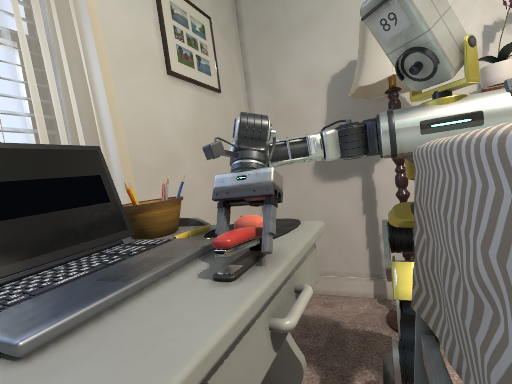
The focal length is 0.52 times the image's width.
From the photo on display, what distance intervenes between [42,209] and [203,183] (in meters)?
0.914

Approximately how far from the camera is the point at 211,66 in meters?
1.561

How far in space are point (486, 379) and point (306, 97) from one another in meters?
1.772

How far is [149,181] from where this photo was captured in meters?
1.103

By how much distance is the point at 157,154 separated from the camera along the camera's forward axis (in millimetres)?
1154

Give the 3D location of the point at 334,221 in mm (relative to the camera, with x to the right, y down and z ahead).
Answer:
(520, 195, 1812)

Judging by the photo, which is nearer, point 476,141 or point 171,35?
point 476,141

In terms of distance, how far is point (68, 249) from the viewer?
0.533 metres

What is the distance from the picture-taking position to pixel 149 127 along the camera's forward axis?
3.699 feet

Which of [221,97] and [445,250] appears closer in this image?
[445,250]

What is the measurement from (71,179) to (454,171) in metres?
0.670

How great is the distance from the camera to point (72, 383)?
210 mm

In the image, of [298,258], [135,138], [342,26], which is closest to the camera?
[298,258]

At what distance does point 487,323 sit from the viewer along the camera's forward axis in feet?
0.652

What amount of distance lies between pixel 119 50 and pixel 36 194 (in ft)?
2.447

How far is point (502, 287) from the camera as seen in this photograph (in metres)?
0.164

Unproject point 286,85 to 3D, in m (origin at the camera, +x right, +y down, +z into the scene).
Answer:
(0.205, -0.716, 1.838)

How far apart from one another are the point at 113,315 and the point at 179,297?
7.4 centimetres

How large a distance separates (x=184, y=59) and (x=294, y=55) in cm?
78.8

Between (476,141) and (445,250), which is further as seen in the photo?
(445,250)

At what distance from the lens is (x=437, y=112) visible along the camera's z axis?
24.85 inches

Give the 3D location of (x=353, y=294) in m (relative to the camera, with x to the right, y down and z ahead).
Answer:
(0.644, 0.677, 1.805)

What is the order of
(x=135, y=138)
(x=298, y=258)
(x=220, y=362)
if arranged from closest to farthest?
(x=220, y=362), (x=298, y=258), (x=135, y=138)
